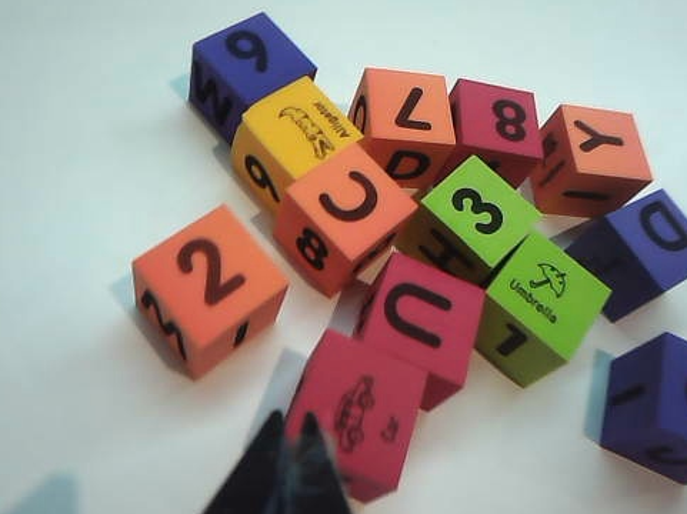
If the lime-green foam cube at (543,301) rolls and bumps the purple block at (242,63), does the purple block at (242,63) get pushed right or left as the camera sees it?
left
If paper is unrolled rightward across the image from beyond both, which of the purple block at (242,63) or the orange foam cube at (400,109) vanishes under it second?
the orange foam cube
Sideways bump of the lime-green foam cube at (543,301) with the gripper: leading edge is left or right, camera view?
right
